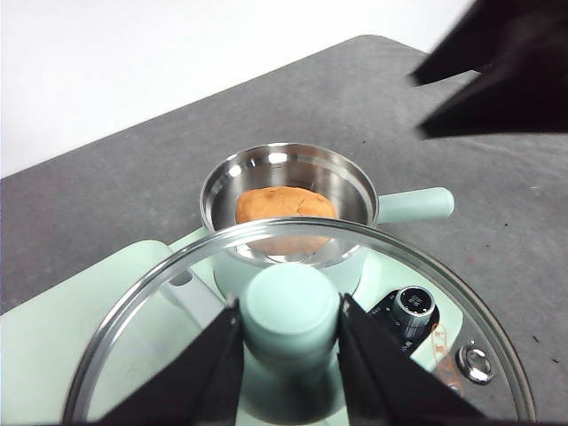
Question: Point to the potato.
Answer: [285, 204]

